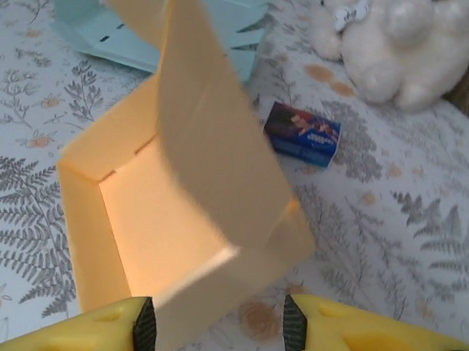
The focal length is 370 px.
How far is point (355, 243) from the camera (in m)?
0.323
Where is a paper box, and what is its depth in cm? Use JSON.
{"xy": [185, 217], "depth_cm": 21.8}
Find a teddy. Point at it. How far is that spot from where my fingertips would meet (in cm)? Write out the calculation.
Where the fingertips would meet: pixel (221, 313), depth ~ 9.3 cm
Teddy: pixel (405, 46), depth ~ 40.9 cm
Ahead = object depth - fingertip depth = 40.9 - 9.3 = 31.6 cm
Right of the fingertips ~ 20.8 cm
Down from the fingertips ~ -17.5 cm
Straight-line distance = sqrt(ahead**2 + right**2 + down**2) = sqrt(31.6**2 + 20.8**2 + (-17.5)**2) = 41.7 cm
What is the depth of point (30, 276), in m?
0.262
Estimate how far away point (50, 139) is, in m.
0.350
